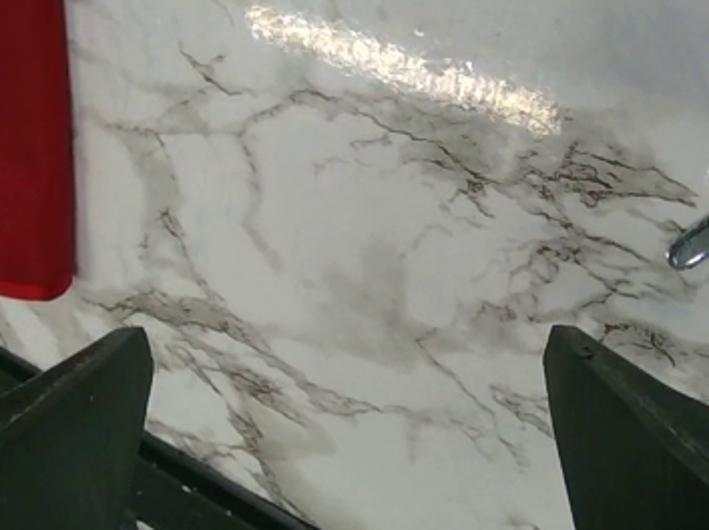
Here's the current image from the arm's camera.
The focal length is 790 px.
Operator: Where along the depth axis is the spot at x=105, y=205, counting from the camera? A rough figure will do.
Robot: 35 centimeters.
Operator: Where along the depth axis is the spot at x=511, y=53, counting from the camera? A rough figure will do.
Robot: 23 centimeters.
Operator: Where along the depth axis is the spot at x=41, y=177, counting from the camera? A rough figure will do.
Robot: 33 centimeters.
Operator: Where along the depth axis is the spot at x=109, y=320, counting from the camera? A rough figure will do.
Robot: 38 centimeters.
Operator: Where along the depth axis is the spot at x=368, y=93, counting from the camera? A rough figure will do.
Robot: 26 centimeters.
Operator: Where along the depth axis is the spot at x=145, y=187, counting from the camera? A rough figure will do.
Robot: 33 centimeters.
